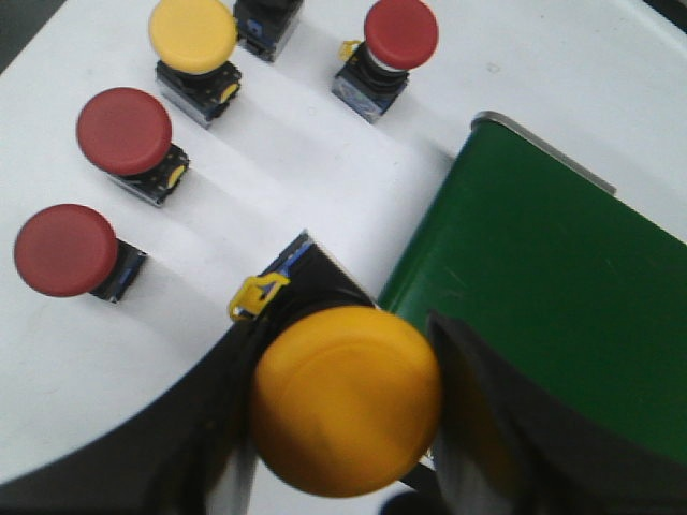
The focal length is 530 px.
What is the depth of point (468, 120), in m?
0.344
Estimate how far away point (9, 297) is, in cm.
27.5
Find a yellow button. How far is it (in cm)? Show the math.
Location: (191, 31)
Endpoints: (150, 37), (236, 37)
Apparent span = 236 − 150 = 86 px
True span ≈ 3.7 cm
Distance = focal length × true span / apparent span = 530 × 3.7 / 86 = 22.8 cm
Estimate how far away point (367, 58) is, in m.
0.273
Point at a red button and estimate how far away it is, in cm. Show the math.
Location: (122, 126)
Endpoints: (123, 88), (123, 175)
Apparent span = 175 − 88 = 87 px
True span ≈ 3.8 cm
Distance = focal length × true span / apparent span = 530 × 3.8 / 87 = 23.1 cm
